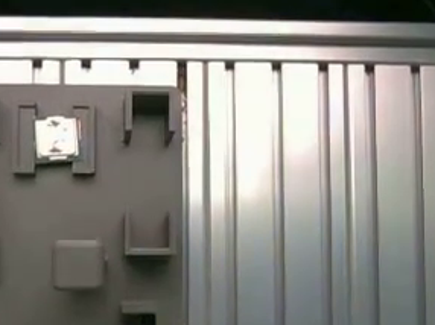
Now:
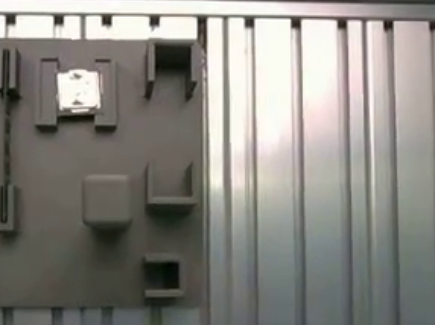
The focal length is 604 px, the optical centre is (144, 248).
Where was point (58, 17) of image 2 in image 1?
[37, 61]
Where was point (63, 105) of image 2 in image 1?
[41, 153]
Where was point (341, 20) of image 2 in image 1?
[322, 64]
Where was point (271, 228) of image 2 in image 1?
[250, 275]
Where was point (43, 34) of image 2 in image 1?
[22, 79]
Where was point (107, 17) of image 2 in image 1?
[86, 61]
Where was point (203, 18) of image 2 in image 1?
[182, 62]
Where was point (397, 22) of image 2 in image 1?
[379, 65]
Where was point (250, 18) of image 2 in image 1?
[230, 62]
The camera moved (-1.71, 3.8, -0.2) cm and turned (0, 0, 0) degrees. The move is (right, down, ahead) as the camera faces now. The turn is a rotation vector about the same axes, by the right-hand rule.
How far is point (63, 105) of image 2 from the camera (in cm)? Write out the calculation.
Match in image 1: (41, 153)
Lens distortion: small
Corrected for the turn = (41, 153) rotated by (0, 0, 0) degrees = (41, 153)
Parallax in y = 153 - 105 = 48 px
Pixels from centre = 153 - 248 = -95 px
Depth = (focal length * move down - pixels from centre * move ahead) / parallax = (604 * 3.8 - (-95) * (-0.2)) / 48 = (2295.2 - 19) / 48 = 2276.2 / 48 = 47.4 cm
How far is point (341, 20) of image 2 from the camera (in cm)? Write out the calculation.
Match in image 1: (322, 64)
Lens distortion: small
Corrected for the turn = (322, 64) rotated by (0, 0, 0) degrees = (322, 64)
Parallax in y = 64 - 20 = 44 px
Pixels from centre = 64 - 248 = -184 px
Depth = (focal length * move down - pixels from centre * move ahead) / parallax = (604 * 3.8 - (-184) * (-0.2)) / 44 = (2295.2 - 36.8) / 44 = 2258.4 / 44 = 51.3 cm
